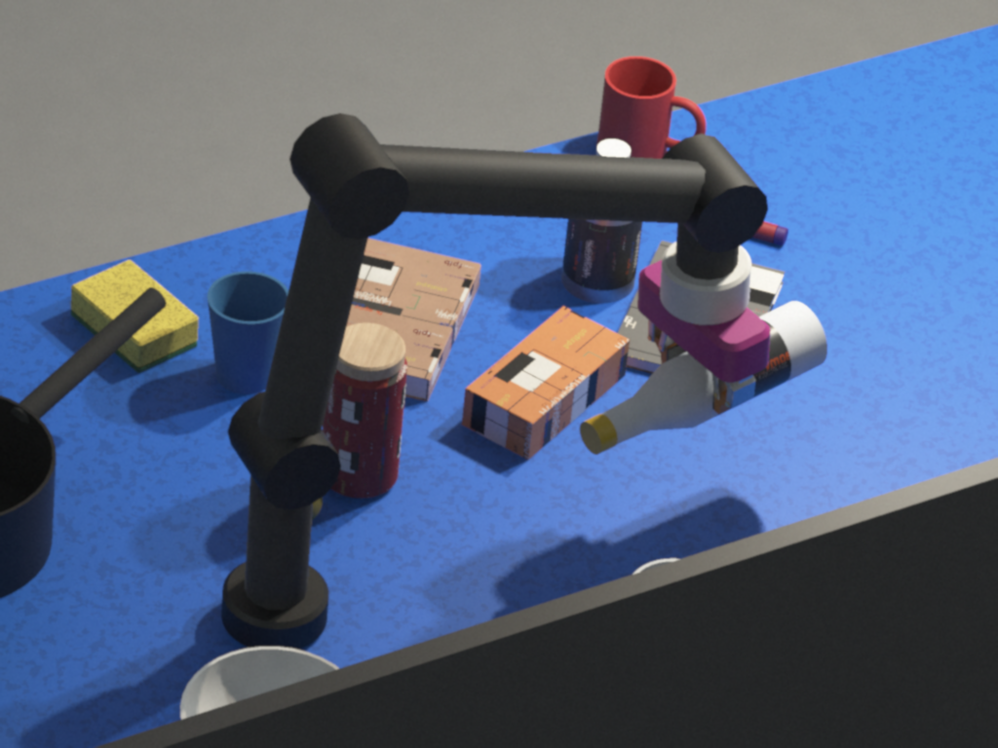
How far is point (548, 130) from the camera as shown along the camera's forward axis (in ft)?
16.277

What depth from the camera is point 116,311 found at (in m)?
3.592

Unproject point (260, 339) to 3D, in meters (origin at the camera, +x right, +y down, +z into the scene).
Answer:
(-0.207, -0.030, 3.524)

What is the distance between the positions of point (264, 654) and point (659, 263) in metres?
0.471

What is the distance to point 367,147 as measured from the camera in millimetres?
3060

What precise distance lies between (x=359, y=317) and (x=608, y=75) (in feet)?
1.297

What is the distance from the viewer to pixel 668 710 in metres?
3.155

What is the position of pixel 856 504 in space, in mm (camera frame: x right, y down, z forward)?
(277, 101, 3143)

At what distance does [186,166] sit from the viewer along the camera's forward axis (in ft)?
15.914

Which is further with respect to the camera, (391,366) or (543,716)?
(391,366)

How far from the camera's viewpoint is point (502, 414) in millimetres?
3523

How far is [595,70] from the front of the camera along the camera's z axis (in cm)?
506.6

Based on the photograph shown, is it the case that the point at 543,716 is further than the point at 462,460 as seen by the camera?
No

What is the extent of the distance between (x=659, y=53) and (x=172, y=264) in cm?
151.9

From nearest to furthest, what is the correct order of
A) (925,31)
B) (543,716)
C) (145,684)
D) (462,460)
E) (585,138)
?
(543,716) → (145,684) → (462,460) → (585,138) → (925,31)

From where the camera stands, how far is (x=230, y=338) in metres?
3.524

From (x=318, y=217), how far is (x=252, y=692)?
422 millimetres
